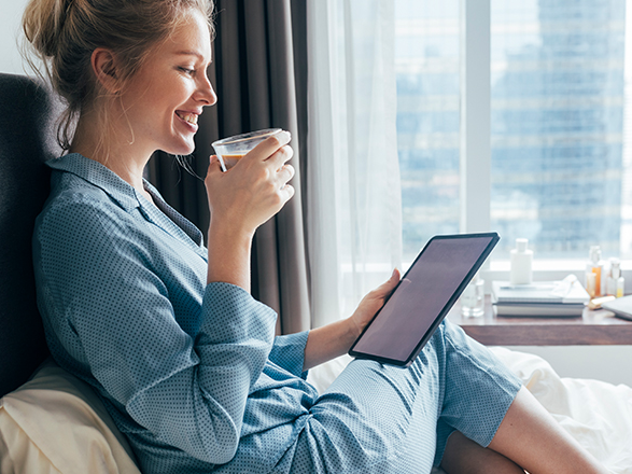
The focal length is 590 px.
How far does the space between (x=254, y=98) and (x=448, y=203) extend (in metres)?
0.82

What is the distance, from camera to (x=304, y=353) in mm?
1235

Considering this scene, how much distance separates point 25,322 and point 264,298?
1080mm

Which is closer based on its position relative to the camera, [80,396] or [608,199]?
[80,396]

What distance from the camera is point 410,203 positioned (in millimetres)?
2173

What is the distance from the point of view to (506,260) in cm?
232

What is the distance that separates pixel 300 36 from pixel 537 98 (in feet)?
3.02

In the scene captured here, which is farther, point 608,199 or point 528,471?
point 608,199

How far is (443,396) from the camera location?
1108 millimetres

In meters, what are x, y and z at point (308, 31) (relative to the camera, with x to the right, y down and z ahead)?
(-0.02, -0.66, 1.88)

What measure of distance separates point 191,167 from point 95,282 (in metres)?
1.20

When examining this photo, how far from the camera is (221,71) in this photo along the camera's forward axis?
189 cm

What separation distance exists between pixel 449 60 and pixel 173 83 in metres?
1.28

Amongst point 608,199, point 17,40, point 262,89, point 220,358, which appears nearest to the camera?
point 220,358

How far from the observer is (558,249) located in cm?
228

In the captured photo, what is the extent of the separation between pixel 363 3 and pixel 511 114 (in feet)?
2.31

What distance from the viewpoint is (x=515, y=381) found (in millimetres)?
1075

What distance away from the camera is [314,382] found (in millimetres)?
1404

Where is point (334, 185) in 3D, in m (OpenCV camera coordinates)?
(0.06, -0.17, 1.98)

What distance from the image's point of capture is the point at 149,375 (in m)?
0.75

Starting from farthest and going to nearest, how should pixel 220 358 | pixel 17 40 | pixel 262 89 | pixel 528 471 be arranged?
1. pixel 262 89
2. pixel 17 40
3. pixel 528 471
4. pixel 220 358

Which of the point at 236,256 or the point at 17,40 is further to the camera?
the point at 17,40

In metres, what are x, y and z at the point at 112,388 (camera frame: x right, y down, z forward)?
(-0.27, 0.20, 0.78)
